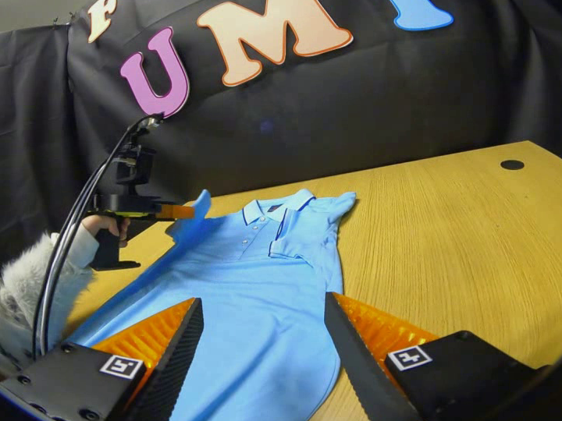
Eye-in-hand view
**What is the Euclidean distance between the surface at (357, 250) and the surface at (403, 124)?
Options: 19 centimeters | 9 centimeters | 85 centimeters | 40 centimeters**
40 centimeters

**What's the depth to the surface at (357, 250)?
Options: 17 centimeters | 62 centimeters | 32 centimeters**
32 centimeters

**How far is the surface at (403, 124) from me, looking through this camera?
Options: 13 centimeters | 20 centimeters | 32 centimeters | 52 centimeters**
52 centimeters

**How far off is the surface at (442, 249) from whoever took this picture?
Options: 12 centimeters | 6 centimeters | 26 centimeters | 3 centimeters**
26 centimeters

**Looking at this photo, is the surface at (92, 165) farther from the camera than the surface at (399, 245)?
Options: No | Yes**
Yes

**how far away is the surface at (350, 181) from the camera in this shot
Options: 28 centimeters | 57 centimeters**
57 centimeters

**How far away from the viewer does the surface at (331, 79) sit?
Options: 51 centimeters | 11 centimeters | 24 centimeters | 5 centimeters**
51 centimeters

